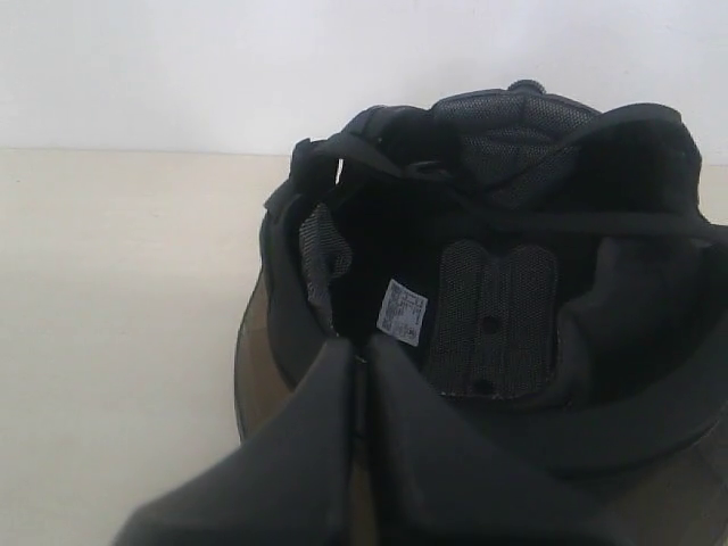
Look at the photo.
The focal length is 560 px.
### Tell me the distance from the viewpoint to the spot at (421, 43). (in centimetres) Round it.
57

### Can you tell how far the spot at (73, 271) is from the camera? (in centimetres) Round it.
45

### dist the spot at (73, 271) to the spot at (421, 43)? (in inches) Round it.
15

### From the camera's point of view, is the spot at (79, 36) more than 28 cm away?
yes

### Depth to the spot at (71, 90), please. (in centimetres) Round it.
60

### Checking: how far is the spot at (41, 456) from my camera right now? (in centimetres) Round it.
31

